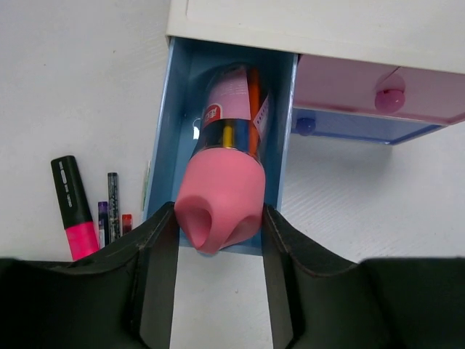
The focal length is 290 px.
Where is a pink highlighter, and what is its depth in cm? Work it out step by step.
Pixel: (75, 210)
Edges: (60, 210), (87, 203)
Size in pixels = √((87 − 60)² + (210 − 203)²) = 28 px
Physical size ≈ 2.6 cm
Distance from the camera = focal length × physical size ÷ size in pixels = 290 × 2.6 ÷ 28 = 26.9 cm
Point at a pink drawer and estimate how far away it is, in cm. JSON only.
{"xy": [330, 83], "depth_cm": 19.4}
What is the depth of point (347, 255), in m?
0.30
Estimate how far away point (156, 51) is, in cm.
32.0
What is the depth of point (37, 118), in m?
0.30
